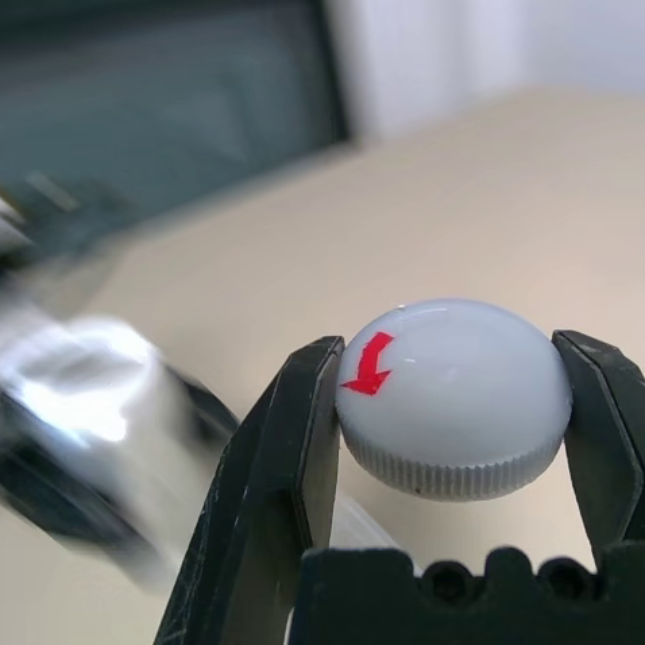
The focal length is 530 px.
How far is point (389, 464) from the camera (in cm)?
10.2
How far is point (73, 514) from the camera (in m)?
0.188
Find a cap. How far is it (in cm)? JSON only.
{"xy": [452, 396], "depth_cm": 10.4}
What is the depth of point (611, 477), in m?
0.090
